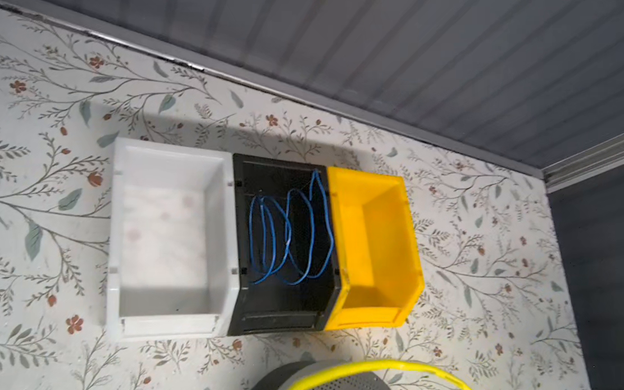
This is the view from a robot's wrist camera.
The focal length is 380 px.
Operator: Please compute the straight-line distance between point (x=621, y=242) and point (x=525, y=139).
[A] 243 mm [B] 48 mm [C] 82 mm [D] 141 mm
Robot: A
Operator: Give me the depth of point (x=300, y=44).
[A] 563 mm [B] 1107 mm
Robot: A
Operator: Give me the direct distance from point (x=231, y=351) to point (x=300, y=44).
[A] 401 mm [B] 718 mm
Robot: A
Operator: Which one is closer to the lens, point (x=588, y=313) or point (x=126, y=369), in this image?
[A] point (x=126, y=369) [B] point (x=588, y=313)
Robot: A
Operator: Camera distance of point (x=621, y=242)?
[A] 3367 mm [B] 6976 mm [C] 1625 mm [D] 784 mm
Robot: D
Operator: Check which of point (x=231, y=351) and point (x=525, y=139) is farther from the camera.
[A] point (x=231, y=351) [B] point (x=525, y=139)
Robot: B
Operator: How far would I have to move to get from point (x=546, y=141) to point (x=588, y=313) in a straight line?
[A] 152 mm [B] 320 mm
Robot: B
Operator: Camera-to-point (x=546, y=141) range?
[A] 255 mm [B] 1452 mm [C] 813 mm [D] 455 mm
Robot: C
